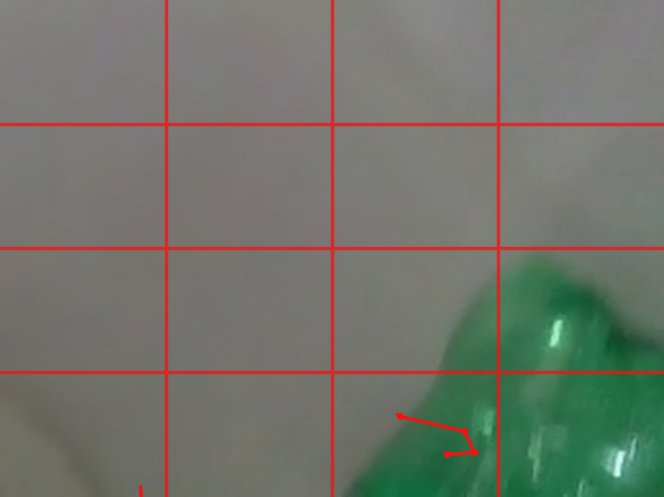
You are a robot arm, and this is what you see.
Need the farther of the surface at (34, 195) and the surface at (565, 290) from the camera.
The surface at (34, 195)
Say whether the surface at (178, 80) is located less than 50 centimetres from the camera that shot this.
Yes
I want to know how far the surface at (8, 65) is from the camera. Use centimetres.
Approximately 39.5 centimetres
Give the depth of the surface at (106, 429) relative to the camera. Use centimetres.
Approximately 33.6 centimetres
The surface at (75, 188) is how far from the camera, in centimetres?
Approximately 36.5 centimetres
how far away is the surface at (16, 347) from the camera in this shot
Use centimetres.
Approximately 36.0 centimetres
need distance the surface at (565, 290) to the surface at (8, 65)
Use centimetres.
Approximately 25.7 centimetres
